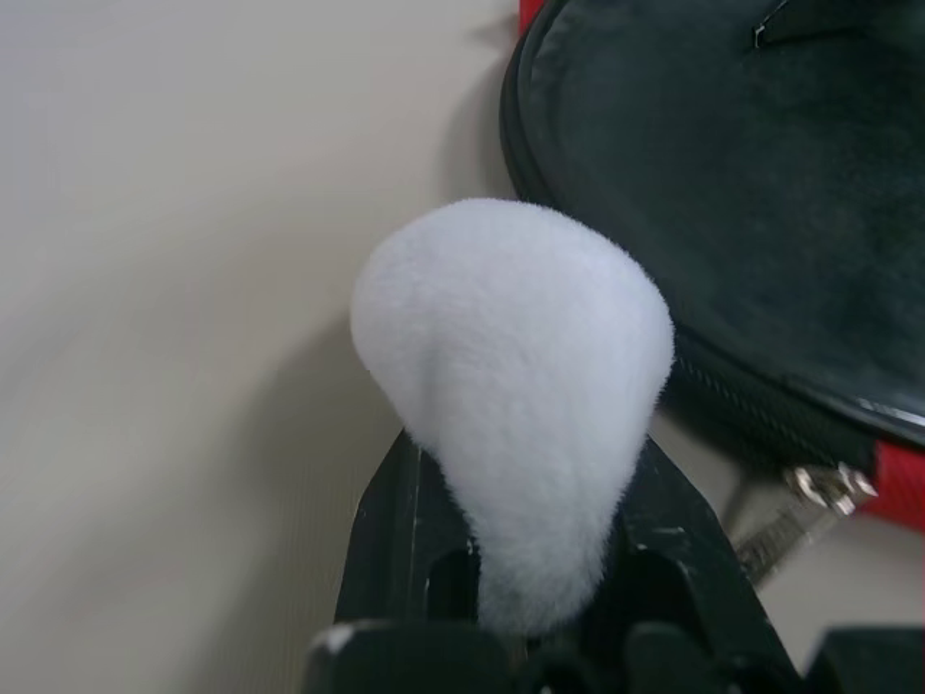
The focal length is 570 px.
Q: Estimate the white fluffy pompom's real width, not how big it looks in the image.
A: 34 millimeters
